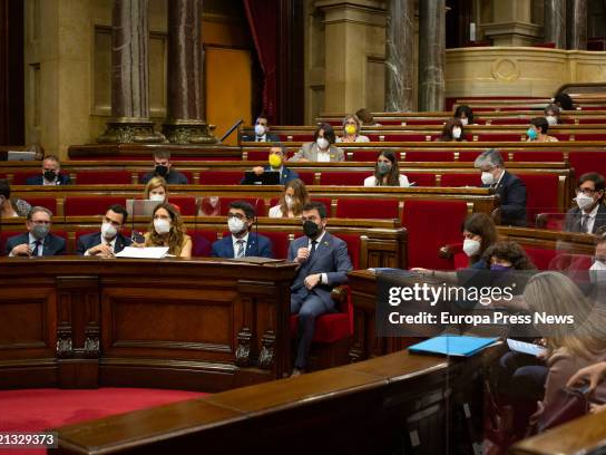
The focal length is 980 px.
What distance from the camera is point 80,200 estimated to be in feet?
24.7

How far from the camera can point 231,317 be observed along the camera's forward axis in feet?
17.4

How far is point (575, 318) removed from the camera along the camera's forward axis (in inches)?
91.5

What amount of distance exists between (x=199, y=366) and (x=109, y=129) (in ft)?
19.6

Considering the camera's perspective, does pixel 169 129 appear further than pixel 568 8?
No

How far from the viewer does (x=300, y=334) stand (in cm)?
546

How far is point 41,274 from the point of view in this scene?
540 centimetres

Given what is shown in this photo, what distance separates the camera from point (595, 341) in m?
2.26

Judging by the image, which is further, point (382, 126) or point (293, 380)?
point (382, 126)

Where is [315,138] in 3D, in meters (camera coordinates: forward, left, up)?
(9.32, -0.12, 0.84)

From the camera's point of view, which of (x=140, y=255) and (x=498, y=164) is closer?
(x=140, y=255)

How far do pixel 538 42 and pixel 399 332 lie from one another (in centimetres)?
1753

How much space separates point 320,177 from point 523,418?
6442 millimetres

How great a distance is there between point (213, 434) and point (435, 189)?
4992 mm

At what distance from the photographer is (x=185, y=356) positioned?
5351 mm

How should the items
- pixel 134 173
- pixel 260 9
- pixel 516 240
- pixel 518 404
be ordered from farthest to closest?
pixel 260 9 → pixel 134 173 → pixel 516 240 → pixel 518 404

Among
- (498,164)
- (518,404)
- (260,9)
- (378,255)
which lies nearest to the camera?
(518,404)

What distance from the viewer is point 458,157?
927 centimetres

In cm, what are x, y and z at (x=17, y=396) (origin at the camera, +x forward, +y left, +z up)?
(519, 150, -89)

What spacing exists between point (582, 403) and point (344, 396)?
0.57m

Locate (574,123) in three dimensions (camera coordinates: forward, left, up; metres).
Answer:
(12.06, -3.33, 1.28)

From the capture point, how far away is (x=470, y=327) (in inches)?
103

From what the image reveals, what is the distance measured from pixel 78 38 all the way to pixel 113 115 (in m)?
1.47
